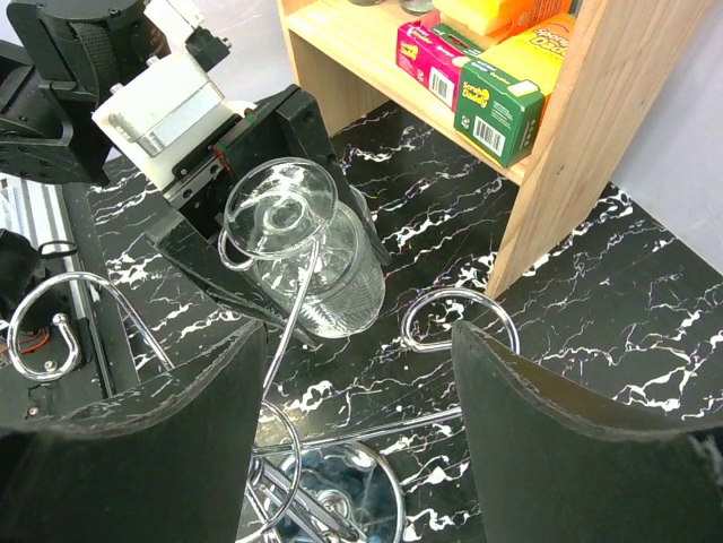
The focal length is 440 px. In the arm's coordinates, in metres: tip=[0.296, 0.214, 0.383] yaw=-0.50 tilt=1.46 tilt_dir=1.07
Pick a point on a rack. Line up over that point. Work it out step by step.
Rack: at (628, 44)
Spot straight below the gripper: (381, 492)
Offset right in the picture ≈ 0.188 m
Offset up in the picture ≈ 0.242 m
Picture right, in the arm's axes = (cos(yaw), sin(yaw)) = (cos(-0.50), sin(-0.50)) = (0.878, -0.479)
Picture up, in the arm's axes = (-sin(yaw), cos(yaw)) = (0.479, 0.878)
Move = offset right × picture right + offset up × picture up = 0.188 × (0.878, -0.479) + 0.242 × (0.479, 0.878) = (0.281, 0.122) m
Goal = tip + move = (0.296, 0.214) + (0.281, 0.122) = (0.577, 0.336) m
Length of the move = √(0.281² + 0.122²) = 0.306 m
Already lined up (within 0.02 m)? 0.306 ≥ 0.02, so no
